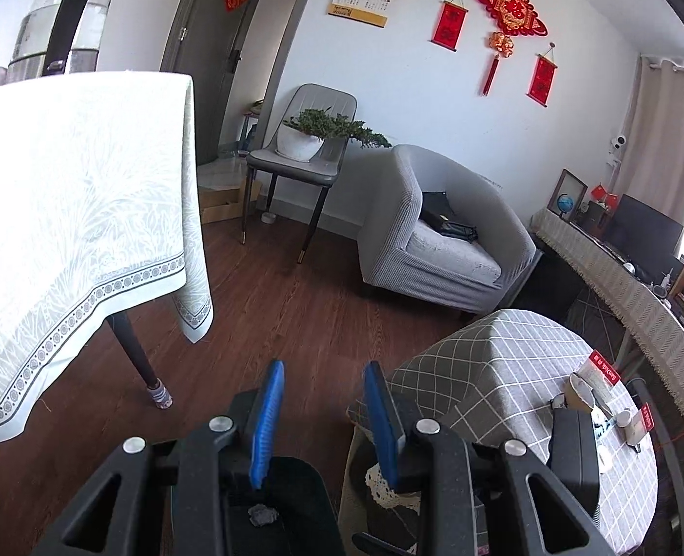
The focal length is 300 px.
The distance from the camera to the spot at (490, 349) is 35 cm.
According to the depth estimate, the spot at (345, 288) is 134 cm from the camera.
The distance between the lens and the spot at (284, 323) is 104 cm.
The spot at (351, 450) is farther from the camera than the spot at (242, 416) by 60 cm.
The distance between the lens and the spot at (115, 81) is 17 cm.
